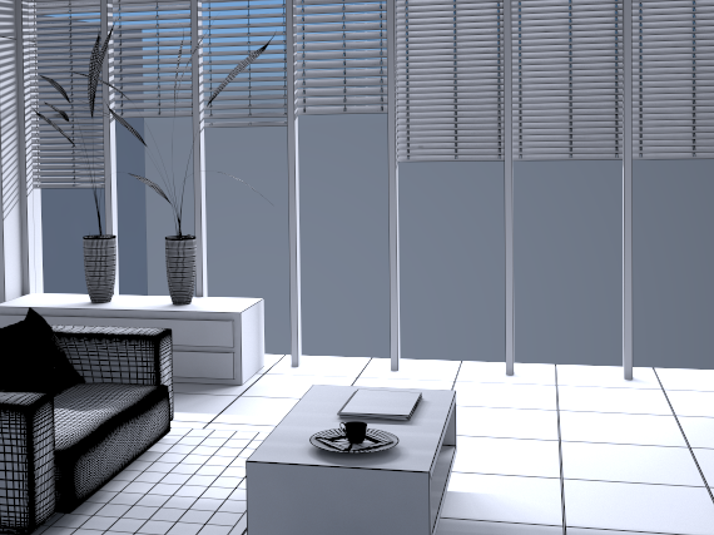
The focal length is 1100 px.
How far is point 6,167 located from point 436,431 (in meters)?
4.18

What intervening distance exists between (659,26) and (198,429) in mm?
3672

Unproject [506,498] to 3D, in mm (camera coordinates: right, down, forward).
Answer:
(620, 960, 4807)

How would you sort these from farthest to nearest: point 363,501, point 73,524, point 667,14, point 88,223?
point 88,223 > point 667,14 > point 73,524 > point 363,501

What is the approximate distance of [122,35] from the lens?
7.39 metres

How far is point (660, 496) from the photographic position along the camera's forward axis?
4848 mm

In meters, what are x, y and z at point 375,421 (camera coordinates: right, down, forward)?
(0.07, 0.61, 4.51)

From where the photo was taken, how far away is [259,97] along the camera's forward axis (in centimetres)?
728

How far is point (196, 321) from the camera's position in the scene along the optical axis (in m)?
6.79

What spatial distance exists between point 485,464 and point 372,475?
4.87ft

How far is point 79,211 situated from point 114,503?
554 inches

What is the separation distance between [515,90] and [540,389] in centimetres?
185

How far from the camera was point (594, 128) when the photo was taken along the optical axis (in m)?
6.99

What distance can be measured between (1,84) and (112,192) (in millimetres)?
1037

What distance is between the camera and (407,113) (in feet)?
23.4

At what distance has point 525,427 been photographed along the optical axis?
19.3 feet

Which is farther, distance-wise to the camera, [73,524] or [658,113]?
[658,113]

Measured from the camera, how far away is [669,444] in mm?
5622

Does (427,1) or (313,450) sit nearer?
(313,450)

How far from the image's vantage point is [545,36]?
693cm

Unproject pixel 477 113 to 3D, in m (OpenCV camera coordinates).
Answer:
(0.77, -0.99, 7.07)

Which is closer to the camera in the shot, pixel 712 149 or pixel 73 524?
pixel 73 524

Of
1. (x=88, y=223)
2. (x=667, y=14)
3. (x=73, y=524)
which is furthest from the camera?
(x=88, y=223)
